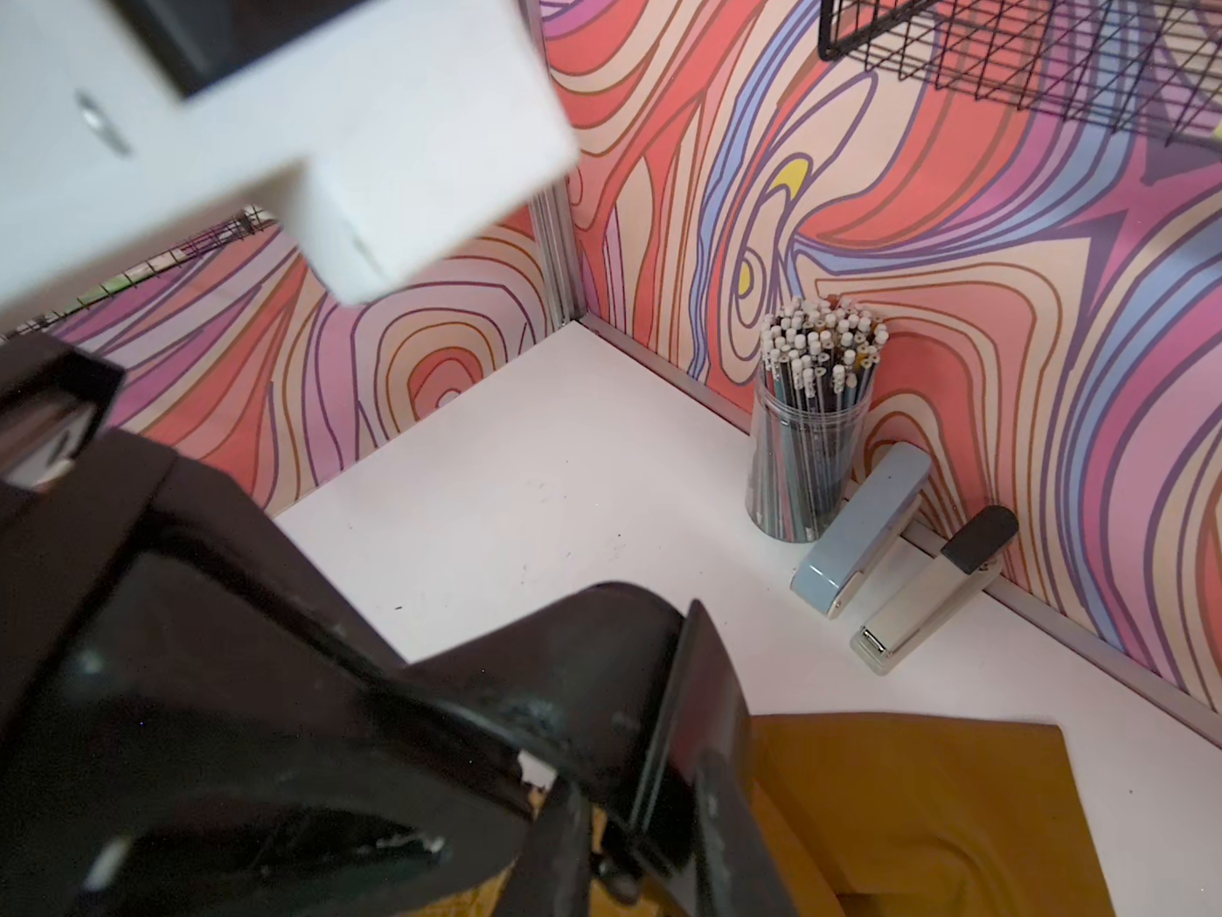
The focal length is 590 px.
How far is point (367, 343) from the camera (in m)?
0.623
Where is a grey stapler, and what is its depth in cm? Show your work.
Pixel: (850, 548)
Edge pixels: (808, 603), (923, 452)
Span in the image = sqrt((923 - 808)**2 + (603 - 452)**2) = 190 px
Physical span ~ 15.3 cm
Distance = focal length * physical span / span in the image = 590 * 15.3 / 190 = 47.5 cm
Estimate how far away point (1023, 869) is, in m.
0.363
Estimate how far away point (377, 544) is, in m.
0.551
